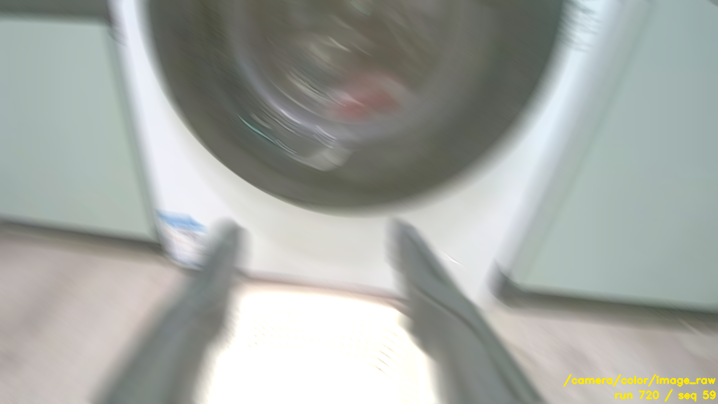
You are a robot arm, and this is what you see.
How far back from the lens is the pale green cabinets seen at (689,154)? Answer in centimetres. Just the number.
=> 53.6
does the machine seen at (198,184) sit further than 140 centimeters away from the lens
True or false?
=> false
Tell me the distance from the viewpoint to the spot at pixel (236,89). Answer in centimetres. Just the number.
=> 51.4
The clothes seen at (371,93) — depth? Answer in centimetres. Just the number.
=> 52.5
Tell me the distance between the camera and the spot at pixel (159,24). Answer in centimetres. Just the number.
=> 43.7
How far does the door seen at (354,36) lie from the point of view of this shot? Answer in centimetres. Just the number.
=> 49.0
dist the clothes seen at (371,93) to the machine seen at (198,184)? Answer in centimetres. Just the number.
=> 31.7
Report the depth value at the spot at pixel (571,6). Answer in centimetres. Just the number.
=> 42.9
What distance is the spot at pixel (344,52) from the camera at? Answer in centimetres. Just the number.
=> 50.4
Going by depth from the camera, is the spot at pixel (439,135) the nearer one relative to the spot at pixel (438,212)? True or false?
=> true
